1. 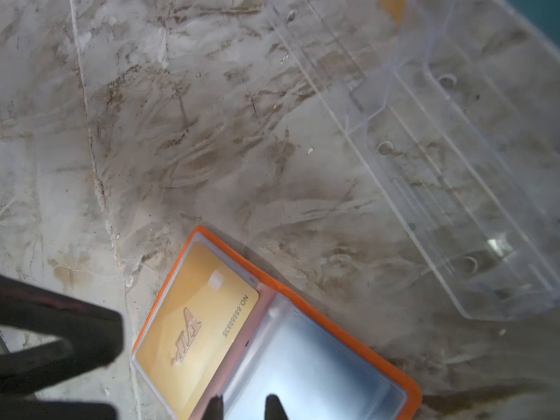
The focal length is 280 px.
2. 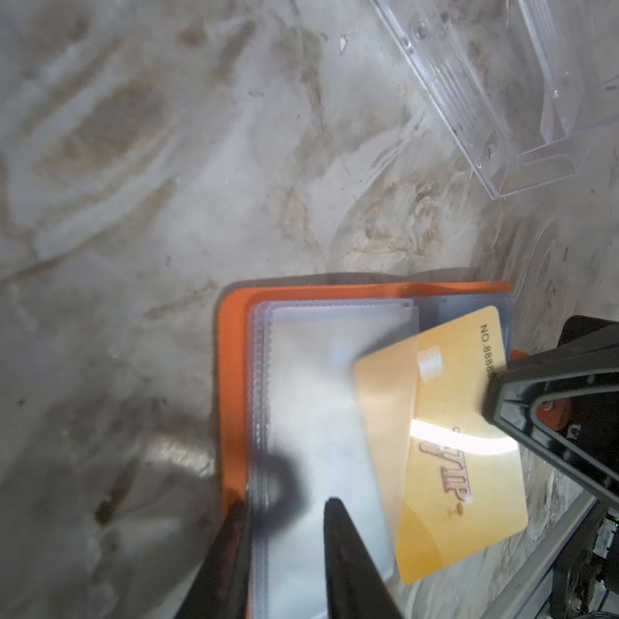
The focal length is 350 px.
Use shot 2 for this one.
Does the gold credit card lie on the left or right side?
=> right
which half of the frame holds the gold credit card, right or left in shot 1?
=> left
